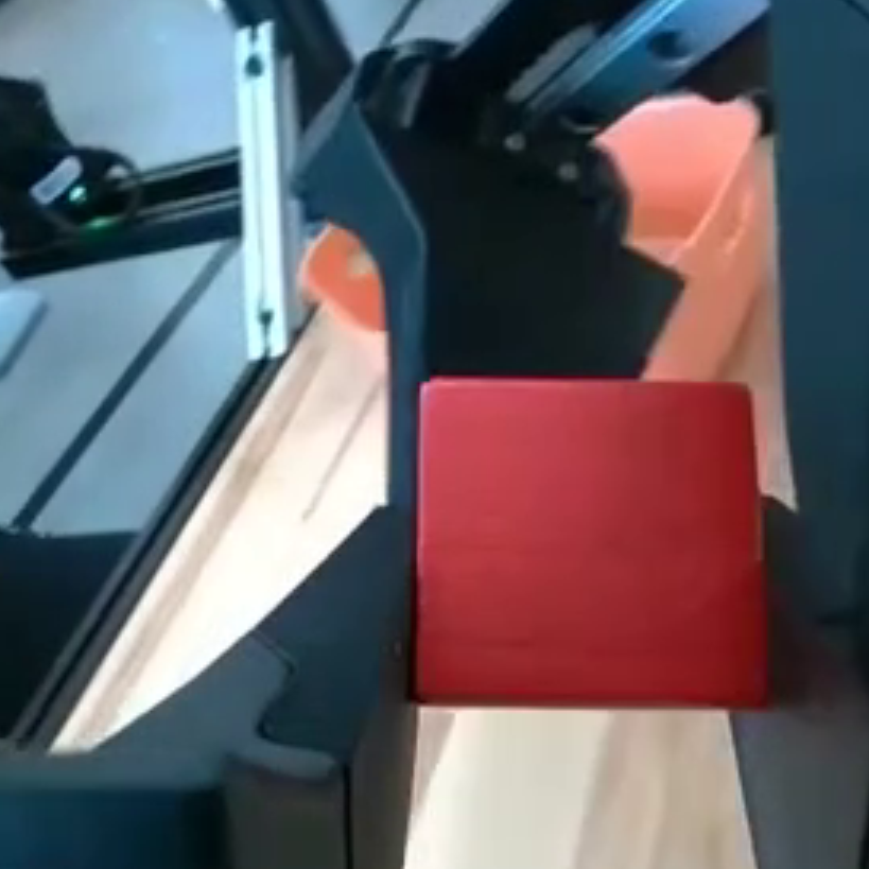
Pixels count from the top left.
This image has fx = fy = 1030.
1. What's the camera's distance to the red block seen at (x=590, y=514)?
8.9 centimeters.
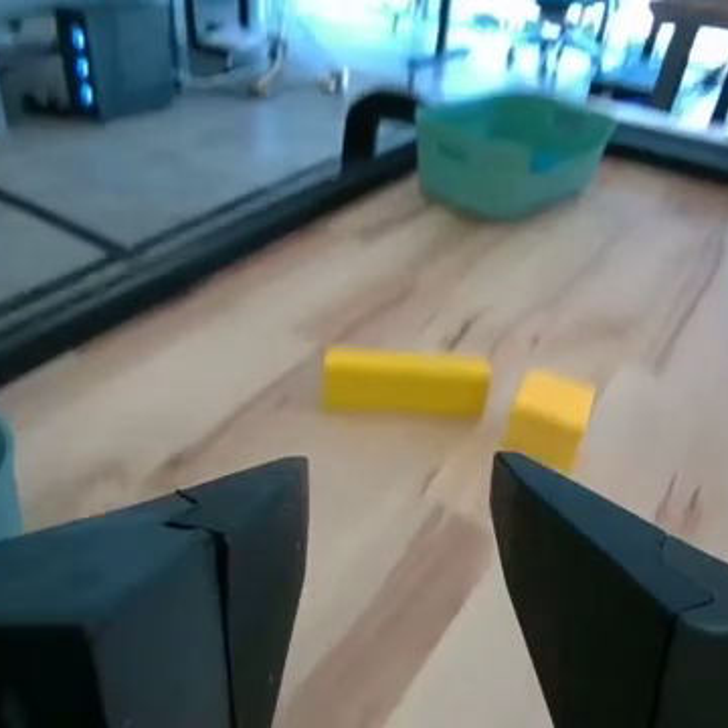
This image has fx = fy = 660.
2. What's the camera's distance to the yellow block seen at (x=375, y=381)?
29.8 centimeters.
